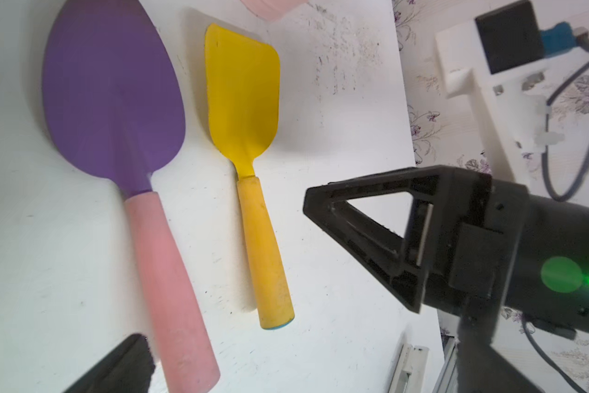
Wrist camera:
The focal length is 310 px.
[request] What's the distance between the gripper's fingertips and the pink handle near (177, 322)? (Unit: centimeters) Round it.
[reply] 10
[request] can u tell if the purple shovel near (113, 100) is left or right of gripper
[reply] left
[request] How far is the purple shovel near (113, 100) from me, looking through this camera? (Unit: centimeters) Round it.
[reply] 17
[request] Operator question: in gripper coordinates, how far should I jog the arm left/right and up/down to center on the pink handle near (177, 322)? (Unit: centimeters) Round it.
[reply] left by 7, down by 5
